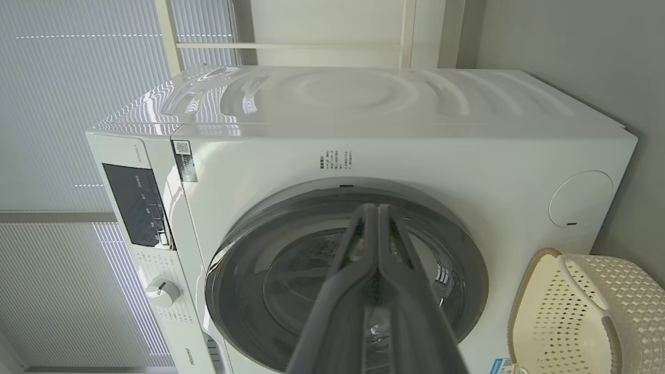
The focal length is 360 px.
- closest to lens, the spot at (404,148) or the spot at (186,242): spot at (404,148)
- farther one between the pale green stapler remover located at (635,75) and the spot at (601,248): not visible
